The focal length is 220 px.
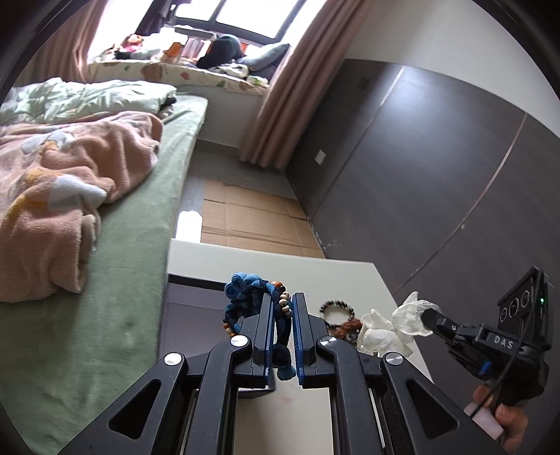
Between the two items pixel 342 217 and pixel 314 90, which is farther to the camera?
pixel 314 90

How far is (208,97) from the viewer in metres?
1.262

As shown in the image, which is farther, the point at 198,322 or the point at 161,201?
the point at 161,201

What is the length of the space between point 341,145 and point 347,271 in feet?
3.394

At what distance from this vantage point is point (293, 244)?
1.180 metres

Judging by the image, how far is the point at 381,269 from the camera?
0.859m

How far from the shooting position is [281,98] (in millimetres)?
1278

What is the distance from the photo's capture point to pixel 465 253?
526 millimetres

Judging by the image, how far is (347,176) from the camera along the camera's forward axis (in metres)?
1.129

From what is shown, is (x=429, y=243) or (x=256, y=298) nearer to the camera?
(x=256, y=298)

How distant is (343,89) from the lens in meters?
1.206

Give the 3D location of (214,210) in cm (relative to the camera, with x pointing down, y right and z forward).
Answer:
(-17.4, -35.9, 110.8)

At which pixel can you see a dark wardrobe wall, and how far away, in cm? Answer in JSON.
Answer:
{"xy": [438, 168], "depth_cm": 63.9}

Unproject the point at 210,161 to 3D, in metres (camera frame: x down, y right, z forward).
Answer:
(-0.620, -0.536, 1.488)

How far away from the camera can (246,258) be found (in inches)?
13.50

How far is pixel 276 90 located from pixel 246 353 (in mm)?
1596

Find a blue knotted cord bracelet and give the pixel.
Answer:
[245,291]

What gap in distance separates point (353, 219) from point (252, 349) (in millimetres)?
1063

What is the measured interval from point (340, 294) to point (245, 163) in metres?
1.575

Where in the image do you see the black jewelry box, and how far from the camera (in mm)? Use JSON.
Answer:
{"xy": [196, 312], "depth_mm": 237}
